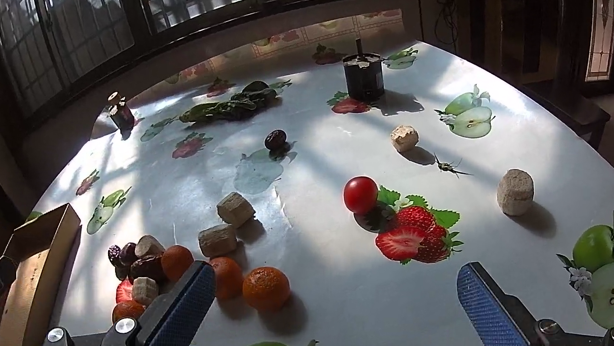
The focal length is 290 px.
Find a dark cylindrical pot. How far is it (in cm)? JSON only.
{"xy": [364, 78], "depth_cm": 40.8}
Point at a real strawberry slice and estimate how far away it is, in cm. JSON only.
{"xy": [124, 292], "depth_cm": 21.7}
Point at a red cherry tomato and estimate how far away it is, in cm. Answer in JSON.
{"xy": [360, 194], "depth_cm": 23.8}
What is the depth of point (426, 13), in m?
1.235
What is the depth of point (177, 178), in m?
0.353
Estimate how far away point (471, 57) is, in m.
1.293
